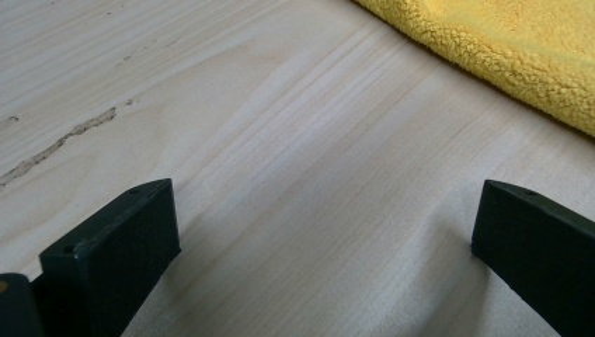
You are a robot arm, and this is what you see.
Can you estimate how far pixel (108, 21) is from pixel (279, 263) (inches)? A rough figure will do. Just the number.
5
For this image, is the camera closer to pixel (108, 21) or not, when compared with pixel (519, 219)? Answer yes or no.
no
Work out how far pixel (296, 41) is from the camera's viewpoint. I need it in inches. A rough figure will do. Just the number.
5
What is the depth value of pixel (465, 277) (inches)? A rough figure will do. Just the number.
4
